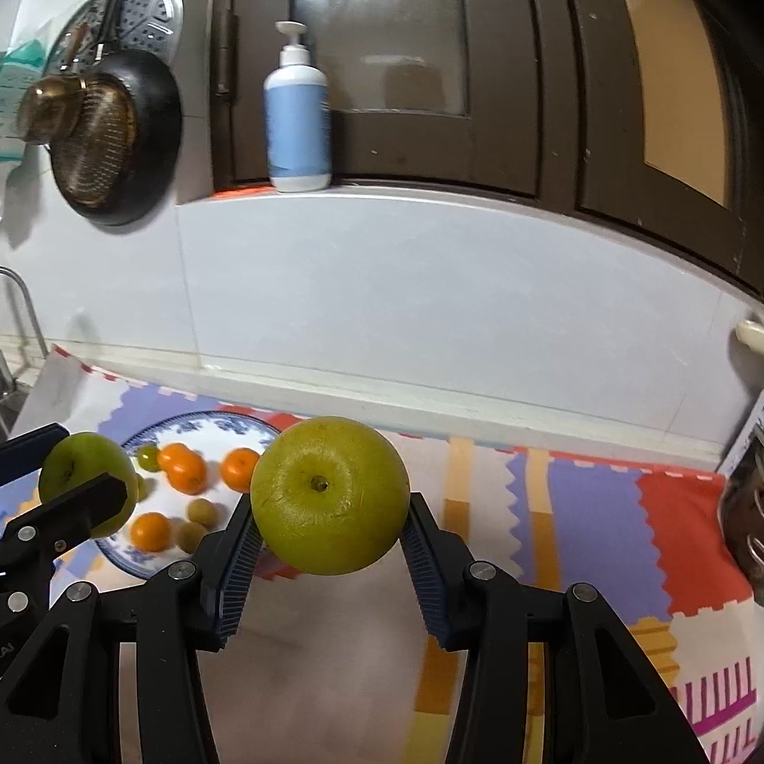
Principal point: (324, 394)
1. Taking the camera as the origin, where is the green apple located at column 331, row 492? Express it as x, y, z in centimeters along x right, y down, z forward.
(0.0, 2.2, 9.0)
